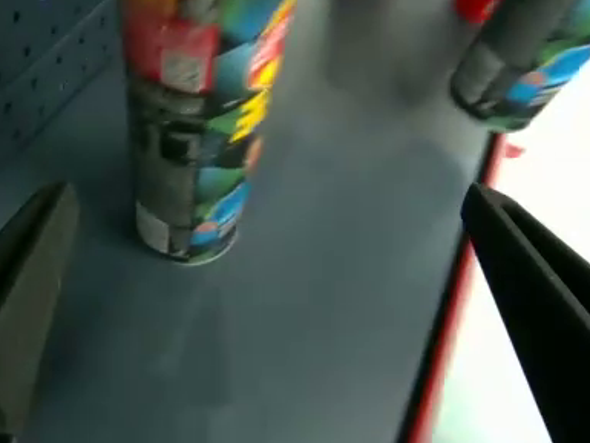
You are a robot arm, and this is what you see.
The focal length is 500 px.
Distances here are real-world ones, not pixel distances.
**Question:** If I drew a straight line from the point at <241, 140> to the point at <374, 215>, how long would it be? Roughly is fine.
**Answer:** 15cm

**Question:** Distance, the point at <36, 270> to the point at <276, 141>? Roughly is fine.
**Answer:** 29cm

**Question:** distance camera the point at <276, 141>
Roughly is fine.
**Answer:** 37cm

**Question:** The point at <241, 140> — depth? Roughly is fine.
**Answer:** 22cm

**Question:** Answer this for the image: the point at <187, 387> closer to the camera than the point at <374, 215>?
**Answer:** yes

